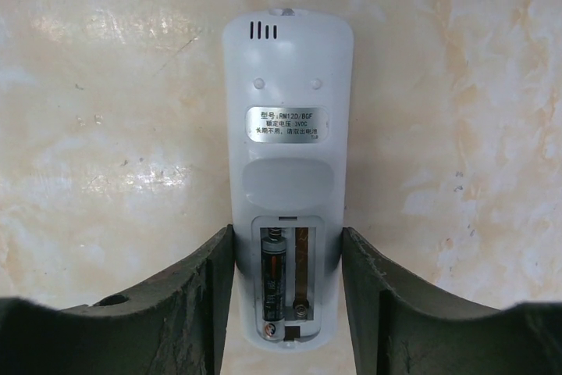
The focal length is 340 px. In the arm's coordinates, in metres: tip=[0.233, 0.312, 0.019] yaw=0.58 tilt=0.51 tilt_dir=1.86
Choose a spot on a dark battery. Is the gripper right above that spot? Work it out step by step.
Dark battery: at (273, 244)
Where the gripper would land: (288, 236)
Error right in the image ≈ -0.008 m
Error up in the image ≈ 0.006 m, after correcting for the viewing angle (in raw pixels, the point is below the landing spot)
Image right, in the arm's axes = (cos(yaw), sin(yaw)) = (cos(0.58), sin(0.58)) = (0.836, 0.548)
Image up, in the arm's axes = (-sin(yaw), cos(yaw)) = (-0.548, 0.836)
Move = error right * image right + error up * image up = -0.008 * (0.836, 0.548) + 0.006 * (-0.548, 0.836) = (-0.010, 0.001) m
New position = tip + move = (0.233, 0.312) + (-0.010, 0.001) = (0.223, 0.313) m
Length of the move = sqrt((-0.010)^2 + 0.001^2) = 0.010 m
Lined up (within 0.02 m)? 0.010 < 0.02, so yes
